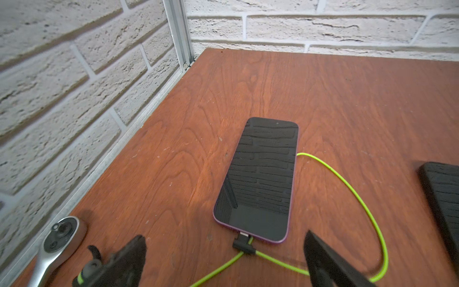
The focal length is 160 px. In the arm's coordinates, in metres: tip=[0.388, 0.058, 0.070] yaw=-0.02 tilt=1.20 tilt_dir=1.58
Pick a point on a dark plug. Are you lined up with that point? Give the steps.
Dark plug: at (245, 245)
Where the gripper would land if lowered vertically: (231, 258)
Offset right in the image ~ 0.013 m
Offset up in the image ~ 0.008 m
Image right, in the arm's axes = (cos(yaw), sin(yaw)) = (cos(-0.02), sin(-0.02)) = (1.000, -0.020)
Image up, in the arm's axes = (-sin(yaw), cos(yaw)) = (0.020, 1.000)
Move = offset right * image right + offset up * image up = 0.013 * (1.000, -0.020) + 0.008 * (0.020, 1.000) = (0.013, 0.008) m
Target = tip + move = (0.388, 0.058) + (0.013, 0.008) = (0.401, 0.066) m
Length of the move = sqrt(0.013**2 + 0.008**2) = 0.015 m
Lined up (within 0.02 m)? 0.015 < 0.02, so yes
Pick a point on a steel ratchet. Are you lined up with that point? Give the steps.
Steel ratchet: at (60, 238)
Where the gripper would land if lowered vertically: (231, 258)
Offset right in the image ~ -0.157 m
Offset up in the image ~ 0.014 m
Image right, in the arm's axes = (cos(yaw), sin(yaw)) = (cos(-0.02), sin(-0.02)) = (1.000, -0.020)
Image up, in the arm's axes = (-sin(yaw), cos(yaw)) = (0.020, 1.000)
Move = offset right * image right + offset up * image up = -0.157 * (1.000, -0.020) + 0.014 * (0.020, 1.000) = (-0.157, 0.017) m
Target = tip + move = (0.388, 0.058) + (-0.157, 0.017) = (0.231, 0.075) m
Length of the move = sqrt((-0.157)**2 + 0.017**2) = 0.158 m
Lined up (within 0.02 m)? 0.158 >= 0.02, so no
